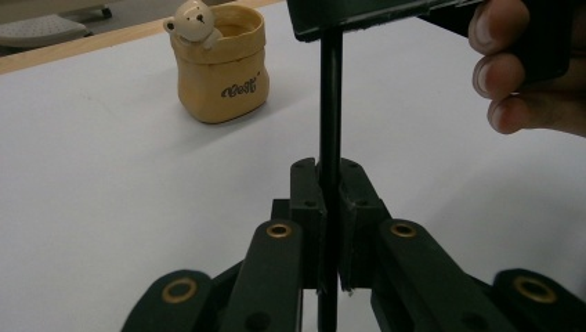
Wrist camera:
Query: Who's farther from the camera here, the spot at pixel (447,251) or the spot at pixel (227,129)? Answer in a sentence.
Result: I'd go with the spot at pixel (227,129).
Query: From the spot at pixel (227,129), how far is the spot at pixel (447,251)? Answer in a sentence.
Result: It comes to 199 millimeters.
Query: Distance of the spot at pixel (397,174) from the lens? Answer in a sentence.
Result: It's roughly 240 millimeters from the lens.
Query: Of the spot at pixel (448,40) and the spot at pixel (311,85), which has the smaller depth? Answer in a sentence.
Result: That's the spot at pixel (311,85).
